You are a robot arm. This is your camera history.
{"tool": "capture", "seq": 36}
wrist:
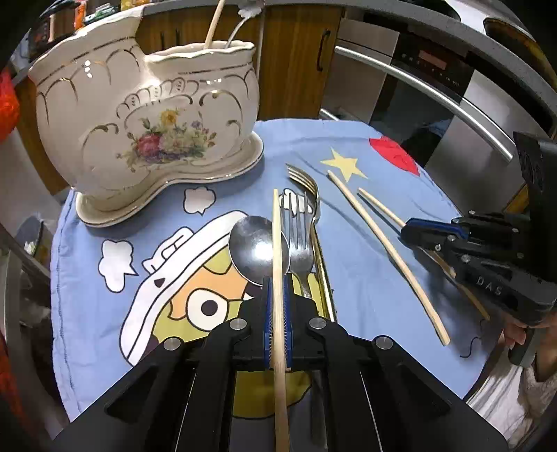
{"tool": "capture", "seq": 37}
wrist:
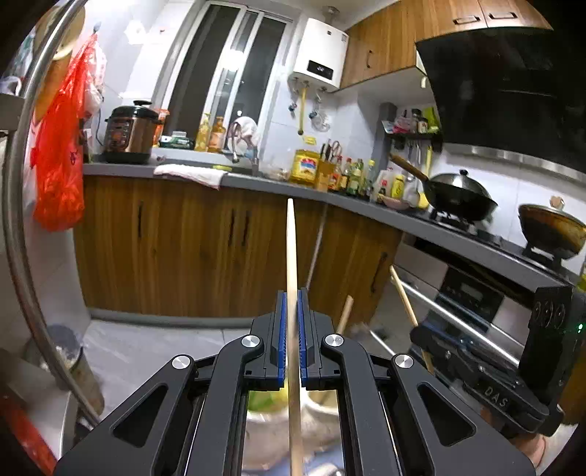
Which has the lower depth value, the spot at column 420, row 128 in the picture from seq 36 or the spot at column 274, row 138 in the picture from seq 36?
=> the spot at column 274, row 138 in the picture from seq 36
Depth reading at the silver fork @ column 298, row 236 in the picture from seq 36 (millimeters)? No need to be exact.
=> ~163 millimeters
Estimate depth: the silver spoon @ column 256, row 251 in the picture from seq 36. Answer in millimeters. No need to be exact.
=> ~142 millimeters
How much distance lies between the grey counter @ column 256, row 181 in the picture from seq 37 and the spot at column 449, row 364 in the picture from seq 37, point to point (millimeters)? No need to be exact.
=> ~891 millimeters
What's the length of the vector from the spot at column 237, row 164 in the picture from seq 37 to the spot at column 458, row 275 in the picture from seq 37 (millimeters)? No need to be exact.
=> ~1265 millimeters
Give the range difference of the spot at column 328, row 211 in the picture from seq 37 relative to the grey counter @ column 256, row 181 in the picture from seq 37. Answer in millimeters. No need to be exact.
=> ~175 millimeters
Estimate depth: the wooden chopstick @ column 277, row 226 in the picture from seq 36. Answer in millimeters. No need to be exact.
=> ~147 millimeters
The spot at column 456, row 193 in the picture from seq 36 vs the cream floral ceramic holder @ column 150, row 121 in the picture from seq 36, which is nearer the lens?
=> the cream floral ceramic holder @ column 150, row 121 in the picture from seq 36
